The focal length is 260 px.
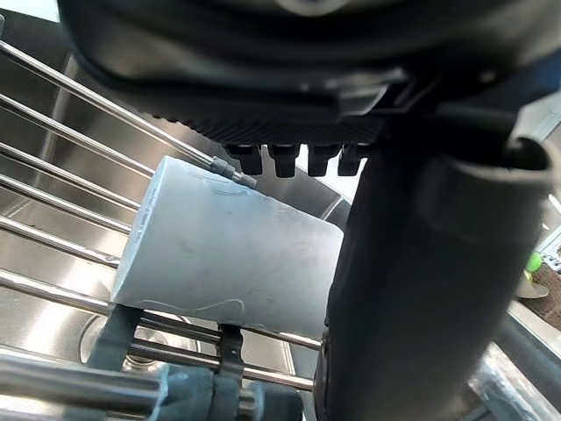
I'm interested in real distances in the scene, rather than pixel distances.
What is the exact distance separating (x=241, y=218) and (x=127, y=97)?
0.202 ft

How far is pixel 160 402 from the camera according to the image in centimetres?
7.9

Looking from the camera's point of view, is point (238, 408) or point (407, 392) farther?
point (238, 408)

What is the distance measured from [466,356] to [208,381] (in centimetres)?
7.9

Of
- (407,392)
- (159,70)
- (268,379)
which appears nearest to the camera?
(159,70)

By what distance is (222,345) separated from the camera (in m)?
0.110

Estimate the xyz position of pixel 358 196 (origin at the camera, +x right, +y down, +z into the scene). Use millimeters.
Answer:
(17, -7, 68)

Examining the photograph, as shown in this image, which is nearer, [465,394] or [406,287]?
[406,287]

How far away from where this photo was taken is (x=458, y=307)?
0.190 feet

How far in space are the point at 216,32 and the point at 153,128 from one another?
260mm

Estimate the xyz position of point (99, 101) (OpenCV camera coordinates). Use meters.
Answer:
(-0.176, -0.111, 0.237)

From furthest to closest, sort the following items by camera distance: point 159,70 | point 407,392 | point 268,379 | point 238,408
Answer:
point 268,379
point 238,408
point 407,392
point 159,70

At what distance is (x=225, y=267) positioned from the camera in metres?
0.100

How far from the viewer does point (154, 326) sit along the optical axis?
0.105 meters

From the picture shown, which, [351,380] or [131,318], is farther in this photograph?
[131,318]

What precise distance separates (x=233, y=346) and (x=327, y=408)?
4.7 centimetres

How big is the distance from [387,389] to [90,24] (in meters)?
0.098

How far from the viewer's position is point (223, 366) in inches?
4.01

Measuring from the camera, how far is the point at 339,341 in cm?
7.6

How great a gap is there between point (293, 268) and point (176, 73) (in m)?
0.084

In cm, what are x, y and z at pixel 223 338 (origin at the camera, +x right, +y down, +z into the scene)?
(-3.0, 4.9, 11.1)

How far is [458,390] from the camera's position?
6.9cm

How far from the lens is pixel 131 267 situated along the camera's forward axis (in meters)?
0.090
